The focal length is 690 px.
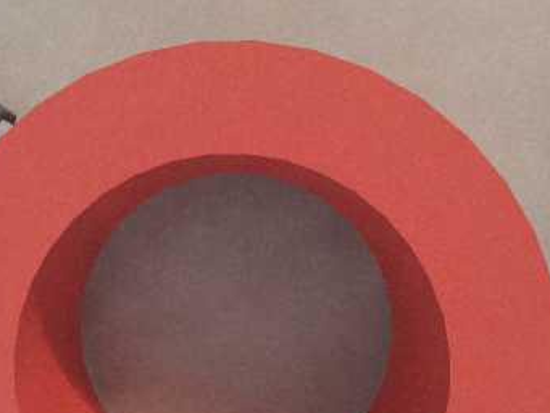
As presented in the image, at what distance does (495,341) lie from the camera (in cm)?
12.0

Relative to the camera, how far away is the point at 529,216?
0.169 meters

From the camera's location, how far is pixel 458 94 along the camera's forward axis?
169 millimetres

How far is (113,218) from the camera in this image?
15.2 cm

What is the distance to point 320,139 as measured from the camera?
11.9 centimetres

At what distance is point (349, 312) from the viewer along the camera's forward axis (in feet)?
0.549

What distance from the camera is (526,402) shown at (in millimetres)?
120

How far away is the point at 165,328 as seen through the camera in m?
0.165
